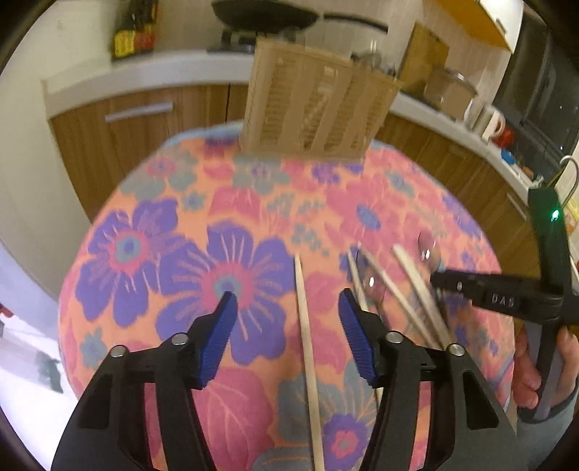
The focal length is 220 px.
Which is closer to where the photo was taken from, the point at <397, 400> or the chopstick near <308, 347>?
The point at <397, 400>.
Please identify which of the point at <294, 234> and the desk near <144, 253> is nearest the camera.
The desk near <144, 253>.
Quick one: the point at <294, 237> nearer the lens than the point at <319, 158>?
Yes.
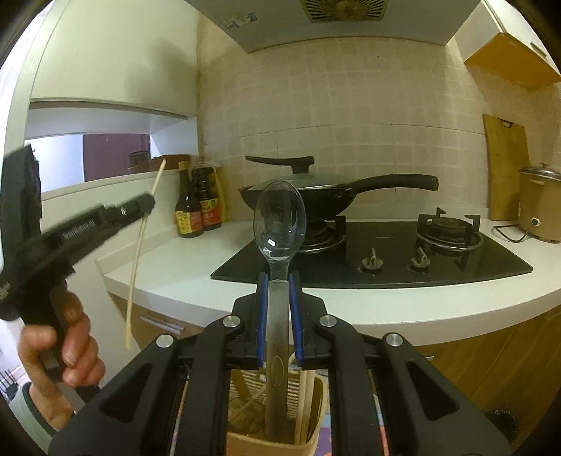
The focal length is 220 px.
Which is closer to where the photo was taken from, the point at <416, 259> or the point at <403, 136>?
The point at <416, 259>.
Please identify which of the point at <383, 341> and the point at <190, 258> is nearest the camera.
The point at <383, 341>.
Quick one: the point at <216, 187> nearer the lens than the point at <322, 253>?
No.
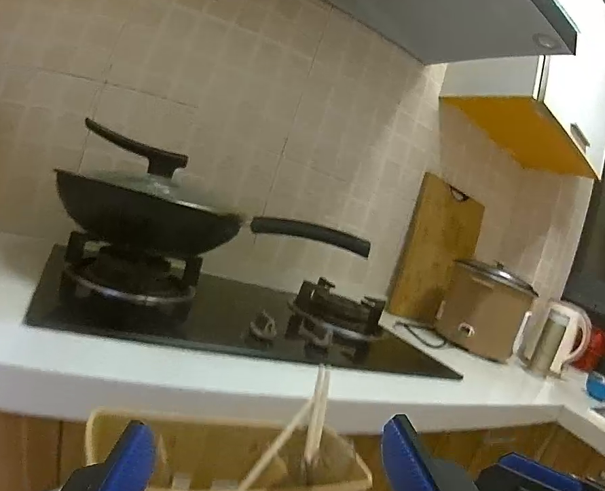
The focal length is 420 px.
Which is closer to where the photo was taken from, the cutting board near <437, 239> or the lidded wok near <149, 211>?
The lidded wok.
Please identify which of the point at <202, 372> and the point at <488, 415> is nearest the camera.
The point at <202, 372>.
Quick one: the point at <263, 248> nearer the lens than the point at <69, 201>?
No.
